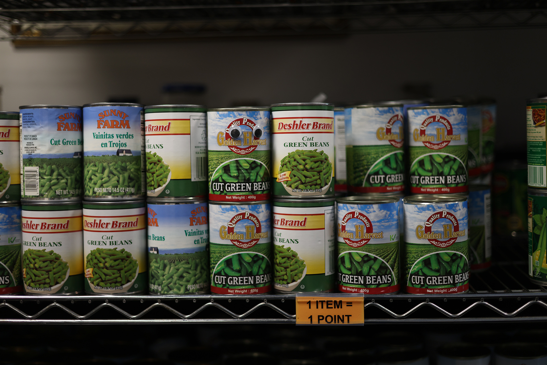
- How wide is the metal can @ (436, 244) where the fingers would close on it? Use a full sentence.
- Width-wise, the metal can @ (436, 244) comes in at 7.5 cm.
- Which is of larger size, the pair of googly eyes on can @ (239, 132) or the metal can @ (436, 244)? Use a full sentence.
- Setting the pair of googly eyes on can @ (239, 132) against the metal can @ (436, 244), the bigger one is the metal can.
- Need the orange sign @ (331, 310)'s length. Use a full sentence.
- The physical length of the orange sign @ (331, 310) comes to roughly 7.6 cm.
- How far into the scene is the pair of googly eyes on can @ (239, 132), counting from the camera? Use a full sentence.
- The camera's distance to the pair of googly eyes on can @ (239, 132) comes out to 65.7 cm.
- What is the length of the can lid @ (240, 109) at its widest or tallest, whichever is longer? Use a full sentence.
- The physical length of the can lid @ (240, 109) comes to roughly 7.3 cm.
